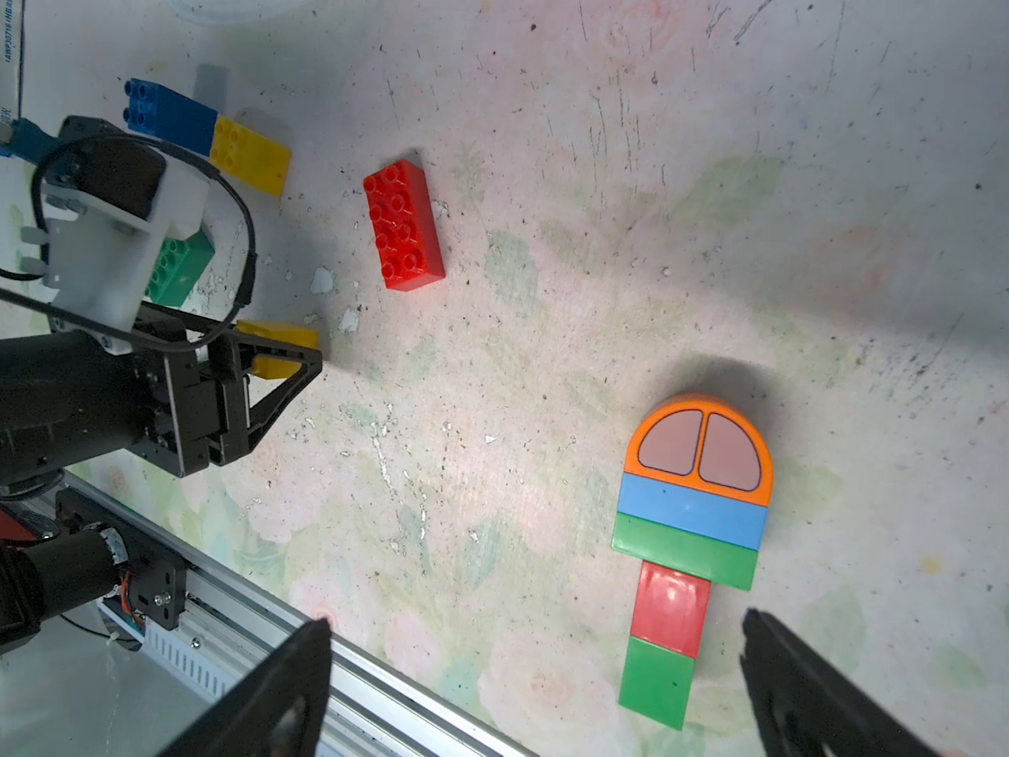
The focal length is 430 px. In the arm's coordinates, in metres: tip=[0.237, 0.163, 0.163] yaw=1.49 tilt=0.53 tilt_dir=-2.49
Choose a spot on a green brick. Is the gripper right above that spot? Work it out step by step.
Green brick: pixel (699, 556)
Going straight down, the gripper lands at: (619, 483)
Offset right in the picture ≈ 0.037 m
Offset up in the picture ≈ -0.028 m
Picture right, in the arm's axes = (cos(yaw), sin(yaw)) = (cos(1.49), sin(1.49)) = (0.081, 0.997)
Picture up, in the arm's axes = (-sin(yaw), cos(yaw)) = (-0.997, 0.081)
Move = offset right × picture right + offset up × picture up = 0.037 × (0.081, 0.997) + (-0.028) × (-0.997, 0.081) = (0.031, 0.035) m
Goal = tip + move = (0.237, 0.163) + (0.031, 0.035) = (0.268, 0.198) m
Length of the move = √(0.031² + 0.035²) = 0.047 m
Lined up (within 0.02 m)? 0.047 ≥ 0.02, so no
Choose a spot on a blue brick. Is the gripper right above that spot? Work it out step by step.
Blue brick: pixel (724, 518)
Going straight down, the gripper lands at: (619, 483)
Offset right in the picture ≈ 0.047 m
Offset up in the picture ≈ -0.010 m
Picture right, in the arm's axes = (cos(yaw), sin(yaw)) = (cos(1.49), sin(1.49)) = (0.081, 0.997)
Picture up, in the arm's axes = (-sin(yaw), cos(yaw)) = (-0.997, 0.081)
Move = offset right × picture right + offset up × picture up = 0.047 × (0.081, 0.997) + (-0.010) × (-0.997, 0.081) = (0.014, 0.046) m
Goal = tip + move = (0.237, 0.163) + (0.014, 0.046) = (0.251, 0.209) m
Length of the move = √(0.014² + 0.046²) = 0.048 m
Lined up (within 0.02 m)? 0.048 ≥ 0.02, so no
